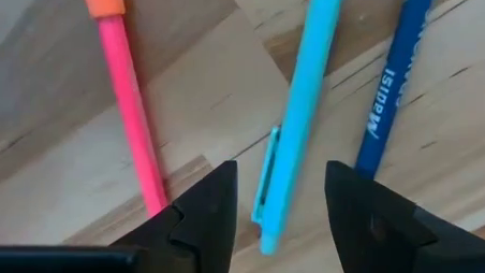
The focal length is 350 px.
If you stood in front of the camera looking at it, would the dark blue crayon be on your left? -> Yes
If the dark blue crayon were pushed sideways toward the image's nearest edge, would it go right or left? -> Right
